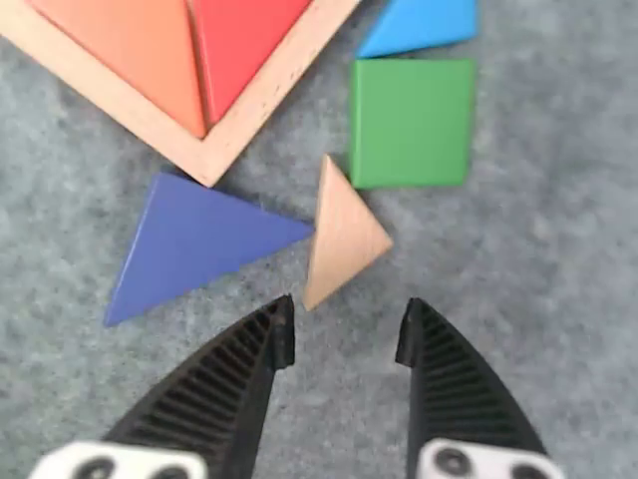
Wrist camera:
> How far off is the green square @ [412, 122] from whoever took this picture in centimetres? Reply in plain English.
Roughly 13.3 centimetres from the viewpoint.
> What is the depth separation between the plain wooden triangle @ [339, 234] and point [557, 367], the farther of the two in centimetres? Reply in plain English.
3.9 centimetres, approximately.
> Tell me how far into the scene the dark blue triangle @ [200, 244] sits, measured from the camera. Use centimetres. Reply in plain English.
Somewhere near 13.3 centimetres.
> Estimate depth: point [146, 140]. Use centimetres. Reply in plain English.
12.2 centimetres or so.
